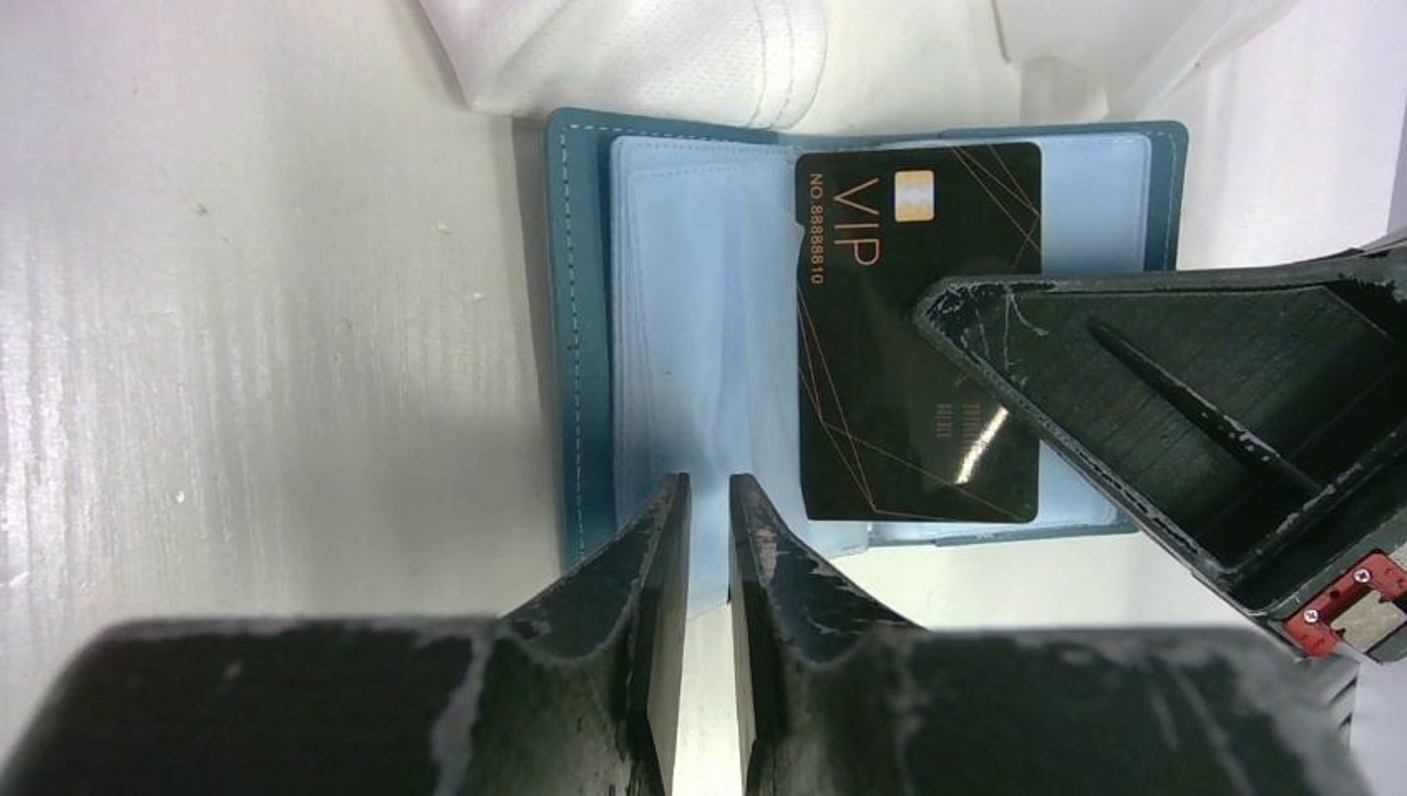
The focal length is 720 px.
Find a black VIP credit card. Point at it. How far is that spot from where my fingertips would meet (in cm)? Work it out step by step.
Where the fingertips would meet: at (705, 490), depth ≈ 14.9 cm
Black VIP credit card: at (916, 216), depth ≈ 15.8 cm
Forward = object depth − fingertip depth = 15.8 − 14.9 = 0.9 cm
Right of the fingertips ≈ 4.6 cm
Down from the fingertips ≈ -5.9 cm
Total distance = √(forward² + right² + down²) = √(0.9² + 4.6² + (-5.9)²) = 7.5 cm
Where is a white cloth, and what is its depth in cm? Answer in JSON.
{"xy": [686, 58], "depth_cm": 13.9}
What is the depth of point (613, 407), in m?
0.14
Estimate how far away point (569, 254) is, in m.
0.13
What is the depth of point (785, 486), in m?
0.17
